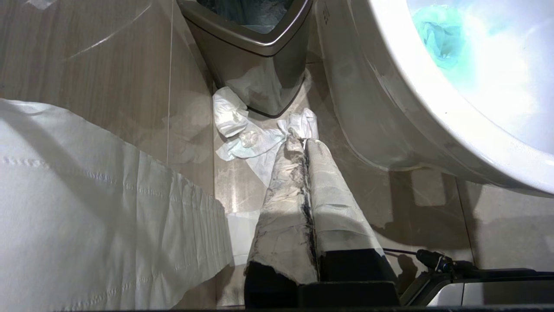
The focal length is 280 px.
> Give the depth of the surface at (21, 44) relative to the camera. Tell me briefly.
From the viewpoint of this photo, the surface at (21, 44) is 213mm away.
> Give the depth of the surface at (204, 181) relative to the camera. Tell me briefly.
From the viewpoint of this photo, the surface at (204, 181) is 630mm away.
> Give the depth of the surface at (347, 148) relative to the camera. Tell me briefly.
From the viewpoint of this photo, the surface at (347, 148) is 730mm away.
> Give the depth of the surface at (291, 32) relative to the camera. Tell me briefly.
From the viewpoint of this photo, the surface at (291, 32) is 494mm away.
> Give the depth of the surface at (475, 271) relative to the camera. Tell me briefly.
From the viewpoint of this photo, the surface at (475, 271) is 423mm away.
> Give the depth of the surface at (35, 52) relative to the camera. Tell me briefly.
From the viewpoint of this photo, the surface at (35, 52) is 225mm away.
